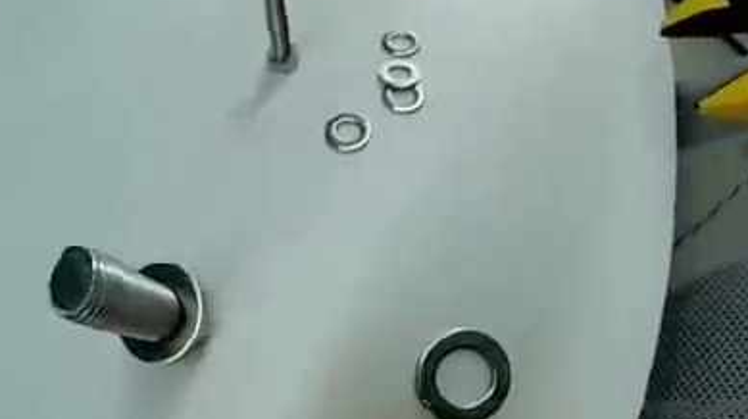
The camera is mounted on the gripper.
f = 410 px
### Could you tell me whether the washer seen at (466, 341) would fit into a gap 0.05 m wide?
yes

